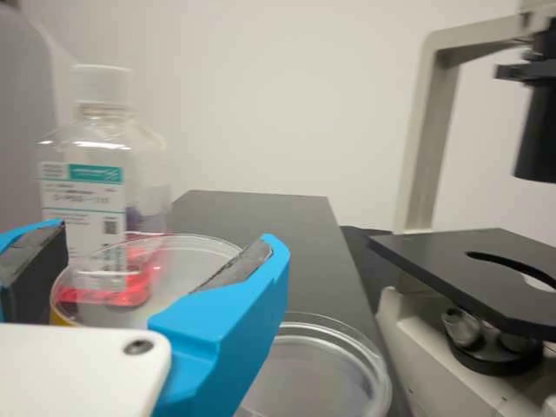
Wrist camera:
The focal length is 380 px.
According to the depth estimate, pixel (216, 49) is 101.9 cm from the camera.
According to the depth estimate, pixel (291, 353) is 23.4 cm from the camera.
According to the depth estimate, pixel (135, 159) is 26.7 cm from the camera.
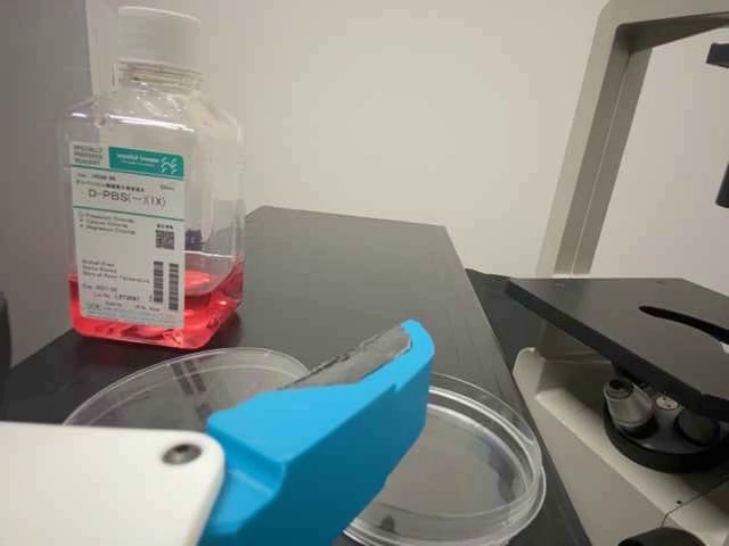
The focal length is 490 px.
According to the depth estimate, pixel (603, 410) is 37.6 cm from the camera.
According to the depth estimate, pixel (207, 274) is 27.3 cm from the camera.
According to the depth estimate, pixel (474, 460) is 20.6 cm from the camera.
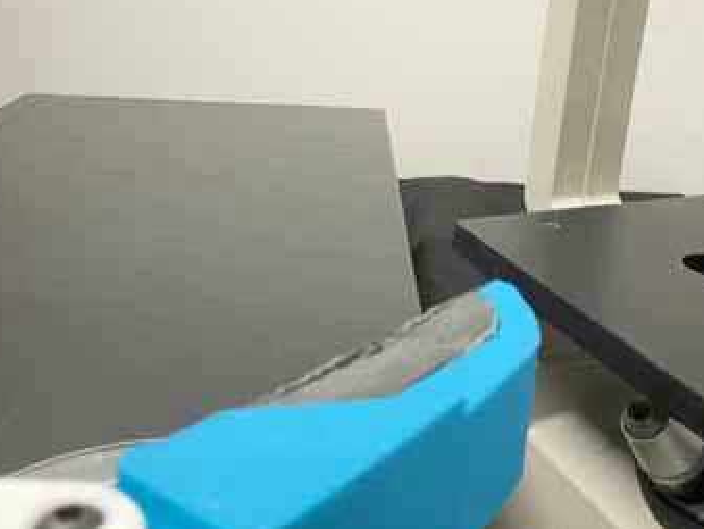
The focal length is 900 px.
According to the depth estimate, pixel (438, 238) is 82.1 cm from the camera.
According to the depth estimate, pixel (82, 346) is 31.5 cm from the camera.
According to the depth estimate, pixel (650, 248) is 35.3 cm from the camera.
